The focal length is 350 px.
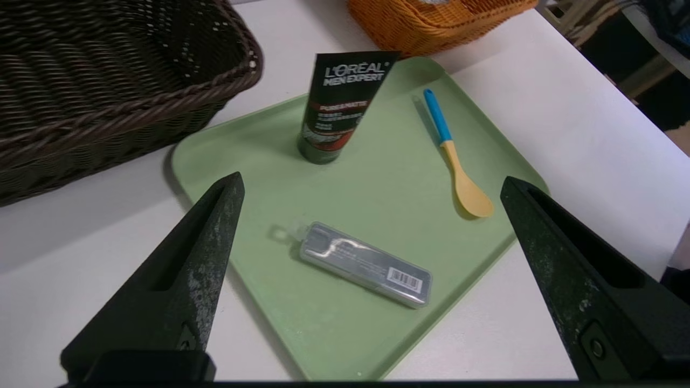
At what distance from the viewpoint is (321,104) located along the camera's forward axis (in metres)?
0.29

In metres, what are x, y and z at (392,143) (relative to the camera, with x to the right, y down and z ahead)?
(0.057, -0.062, 0.408)

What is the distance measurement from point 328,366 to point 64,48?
367 millimetres

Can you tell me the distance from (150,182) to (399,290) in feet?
0.78

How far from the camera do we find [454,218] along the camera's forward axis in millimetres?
385

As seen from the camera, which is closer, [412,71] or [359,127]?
[359,127]

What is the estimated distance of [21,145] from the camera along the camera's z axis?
0.18 meters

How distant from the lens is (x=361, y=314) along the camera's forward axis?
302 millimetres

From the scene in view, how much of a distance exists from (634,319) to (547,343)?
34.5 centimetres

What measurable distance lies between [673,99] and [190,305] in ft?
4.78

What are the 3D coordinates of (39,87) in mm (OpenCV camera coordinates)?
(-261, -93, 294)

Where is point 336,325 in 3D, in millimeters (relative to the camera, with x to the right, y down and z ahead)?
(-7, 108, 292)

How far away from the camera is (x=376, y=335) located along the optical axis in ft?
0.98

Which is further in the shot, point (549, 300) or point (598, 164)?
point (598, 164)

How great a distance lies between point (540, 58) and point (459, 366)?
0.57 m

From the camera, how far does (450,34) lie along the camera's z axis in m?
0.42

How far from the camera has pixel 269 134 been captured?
0.36 m

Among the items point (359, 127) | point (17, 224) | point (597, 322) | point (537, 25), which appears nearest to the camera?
point (597, 322)

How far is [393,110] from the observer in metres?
0.43

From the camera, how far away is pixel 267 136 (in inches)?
14.08

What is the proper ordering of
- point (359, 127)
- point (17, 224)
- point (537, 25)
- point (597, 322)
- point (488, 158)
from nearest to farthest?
point (597, 322)
point (17, 224)
point (359, 127)
point (488, 158)
point (537, 25)

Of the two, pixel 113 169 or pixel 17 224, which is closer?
pixel 17 224

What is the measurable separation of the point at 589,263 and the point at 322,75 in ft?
0.73
